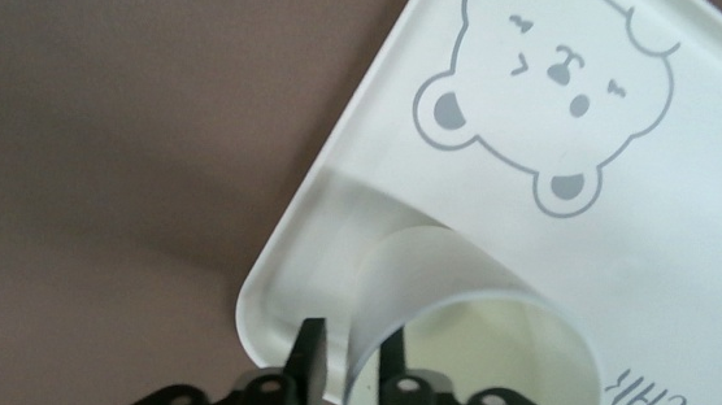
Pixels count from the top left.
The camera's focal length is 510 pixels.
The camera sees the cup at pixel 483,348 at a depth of 20 centimeters.
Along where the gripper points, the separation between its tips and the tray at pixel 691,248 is 7 centimeters.
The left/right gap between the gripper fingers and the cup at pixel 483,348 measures 5 centimeters right.
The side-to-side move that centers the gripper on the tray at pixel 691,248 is 15 centimeters right.
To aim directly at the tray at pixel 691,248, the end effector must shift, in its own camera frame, up.
